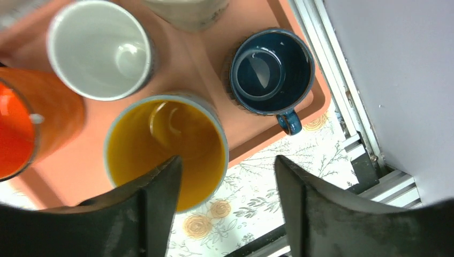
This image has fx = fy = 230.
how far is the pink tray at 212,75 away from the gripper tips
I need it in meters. It measures 0.138 m.
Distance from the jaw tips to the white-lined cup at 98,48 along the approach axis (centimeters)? Roughly 10.8 cm.
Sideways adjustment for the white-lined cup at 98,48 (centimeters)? Roughly 11.7 cm left for the white-lined cup at 98,48.
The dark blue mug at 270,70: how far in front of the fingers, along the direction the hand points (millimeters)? Looks like 138 mm.
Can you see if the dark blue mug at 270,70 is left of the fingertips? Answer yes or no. No
